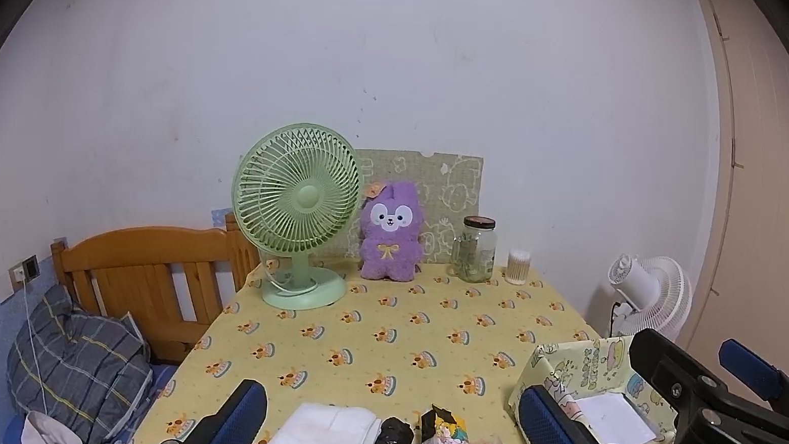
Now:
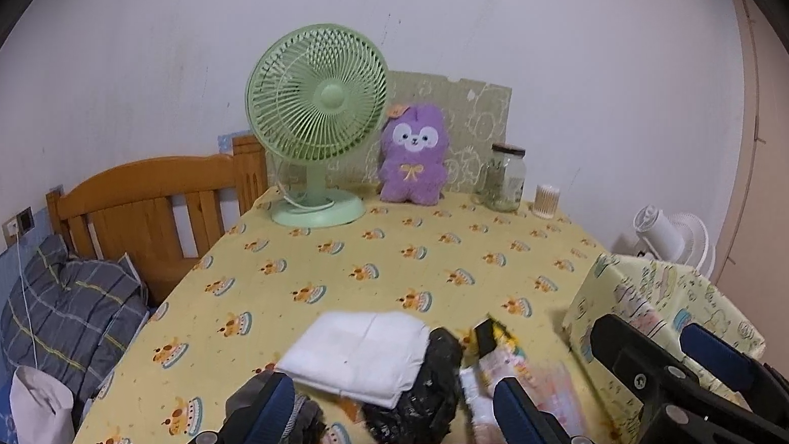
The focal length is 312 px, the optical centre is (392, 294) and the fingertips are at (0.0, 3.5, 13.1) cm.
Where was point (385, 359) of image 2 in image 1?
out of view
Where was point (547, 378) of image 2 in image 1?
out of view
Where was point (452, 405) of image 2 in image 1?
out of view
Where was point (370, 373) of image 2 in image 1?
out of view
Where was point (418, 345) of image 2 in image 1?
[369, 435]
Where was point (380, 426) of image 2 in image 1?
out of view
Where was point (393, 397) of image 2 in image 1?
out of view
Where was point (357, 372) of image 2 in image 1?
out of view
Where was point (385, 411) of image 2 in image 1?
out of view
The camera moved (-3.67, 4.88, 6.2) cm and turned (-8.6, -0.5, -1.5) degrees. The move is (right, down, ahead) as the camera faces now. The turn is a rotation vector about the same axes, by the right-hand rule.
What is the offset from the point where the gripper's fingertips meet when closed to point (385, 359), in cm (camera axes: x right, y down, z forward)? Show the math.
Same point in image 1: out of view, so can't triangulate
Estimated depth ≈ 19.1 cm
Right of the camera = (x - centre x) · depth / focal length = (385 - 392) · 19.1 / 312 = -0.4 cm
Down from the camera = (y - centre y) · depth / focal length = (359 - 294) · 19.1 / 312 = 4.0 cm
From the fingertips = (right, down, depth) - fingertips = (-0.4, 4.0, 19.1) - (0.0, 3.5, 13.1) = (-0.4, 0.5, 6.0) cm
Is that point where the fingertips would close? no
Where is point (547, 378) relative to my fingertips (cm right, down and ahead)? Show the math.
Same point in image 1: out of view, so can't triangulate
Estimated depth ≈ 23.0 cm
Right of the camera ≈ 12.9 cm
Down from the camera ≈ 7.0 cm
From the fingertips = (right, down, depth) - fingertips = (12.9, 7.0, 23.0) - (0.0, 3.5, 13.1) = (12.9, 3.5, 9.9) cm
Is that point where the fingertips would close? no
